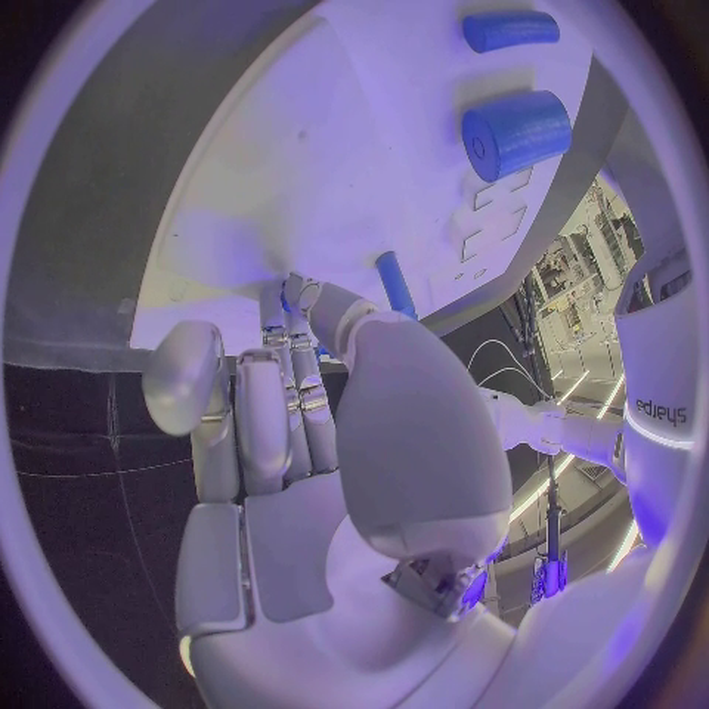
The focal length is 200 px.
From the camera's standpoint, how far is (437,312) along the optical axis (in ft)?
1.274

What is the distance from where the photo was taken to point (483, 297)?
420mm

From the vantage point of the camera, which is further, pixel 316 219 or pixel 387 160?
pixel 316 219

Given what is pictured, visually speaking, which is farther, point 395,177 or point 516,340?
point 516,340

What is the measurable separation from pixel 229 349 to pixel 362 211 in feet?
0.623

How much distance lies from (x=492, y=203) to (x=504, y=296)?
0.573 meters

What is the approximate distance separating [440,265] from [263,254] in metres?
0.184

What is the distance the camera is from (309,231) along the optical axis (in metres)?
0.114

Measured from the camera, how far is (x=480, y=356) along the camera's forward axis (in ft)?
2.273

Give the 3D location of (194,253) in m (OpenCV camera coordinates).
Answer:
(-0.089, -0.047, 0.090)

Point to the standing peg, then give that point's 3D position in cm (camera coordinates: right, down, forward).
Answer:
(395, 282), at (3.4, -4.0, 13.6)

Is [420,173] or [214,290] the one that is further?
[214,290]

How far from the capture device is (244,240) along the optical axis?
10.1cm

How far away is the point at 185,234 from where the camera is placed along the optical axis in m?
0.077

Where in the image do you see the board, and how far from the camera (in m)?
(340, 164), 0.082 m

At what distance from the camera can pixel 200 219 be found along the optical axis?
0.076 meters

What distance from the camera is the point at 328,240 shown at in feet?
0.413

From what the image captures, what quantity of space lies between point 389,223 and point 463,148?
0.214ft

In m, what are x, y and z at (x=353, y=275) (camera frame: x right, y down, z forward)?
(0.005, -0.055, 0.170)
